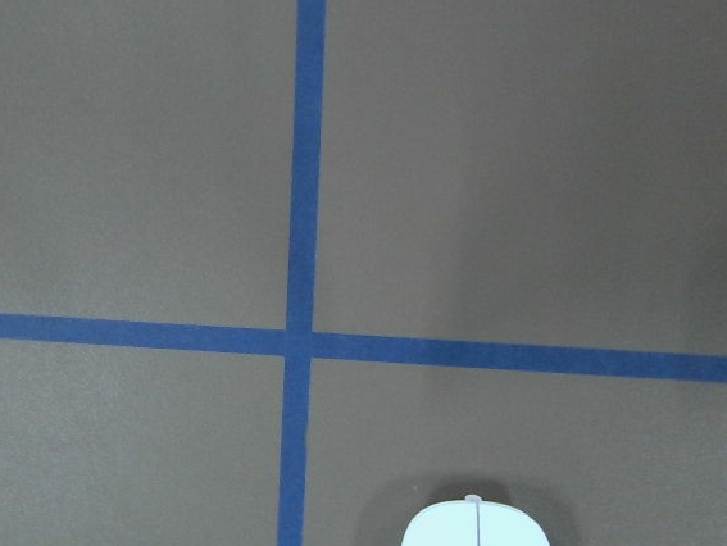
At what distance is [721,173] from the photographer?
0.711 feet

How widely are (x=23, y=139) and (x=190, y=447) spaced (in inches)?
5.36

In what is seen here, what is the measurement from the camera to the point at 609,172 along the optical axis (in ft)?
0.71

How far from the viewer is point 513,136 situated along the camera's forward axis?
0.709 ft

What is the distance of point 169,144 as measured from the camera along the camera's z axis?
0.718ft

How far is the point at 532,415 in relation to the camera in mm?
233

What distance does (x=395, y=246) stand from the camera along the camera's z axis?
0.733 feet

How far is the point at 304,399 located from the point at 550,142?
5.28 inches

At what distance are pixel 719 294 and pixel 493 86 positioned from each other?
0.372 feet

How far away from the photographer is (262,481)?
0.24 m

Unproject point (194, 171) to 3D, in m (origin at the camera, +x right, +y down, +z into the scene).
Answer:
(-0.063, -0.038, 0.220)

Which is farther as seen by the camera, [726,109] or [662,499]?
[662,499]

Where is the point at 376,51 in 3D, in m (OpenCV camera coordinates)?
(0.005, -0.079, 0.213)

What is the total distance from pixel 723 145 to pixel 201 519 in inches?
9.69

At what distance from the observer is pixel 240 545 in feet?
0.81

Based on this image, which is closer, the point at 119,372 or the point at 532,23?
the point at 532,23

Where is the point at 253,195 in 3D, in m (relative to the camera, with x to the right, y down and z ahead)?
(-0.041, -0.029, 0.221)

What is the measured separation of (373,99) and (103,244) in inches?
4.58

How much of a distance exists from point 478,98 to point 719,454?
163mm

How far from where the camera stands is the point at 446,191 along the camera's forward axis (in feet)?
0.72
